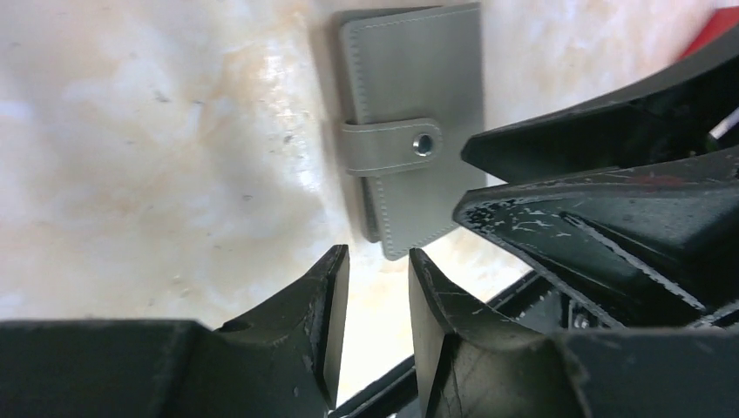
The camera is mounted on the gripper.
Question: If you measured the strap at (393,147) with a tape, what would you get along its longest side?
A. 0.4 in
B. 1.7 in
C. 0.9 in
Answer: B

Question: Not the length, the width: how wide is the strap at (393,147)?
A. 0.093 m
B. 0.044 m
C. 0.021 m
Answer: C

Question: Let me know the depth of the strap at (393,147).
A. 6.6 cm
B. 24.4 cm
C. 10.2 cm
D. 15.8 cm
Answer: D

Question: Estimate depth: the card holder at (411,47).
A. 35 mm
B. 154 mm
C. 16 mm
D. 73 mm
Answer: B

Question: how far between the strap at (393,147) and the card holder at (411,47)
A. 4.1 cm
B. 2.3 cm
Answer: A

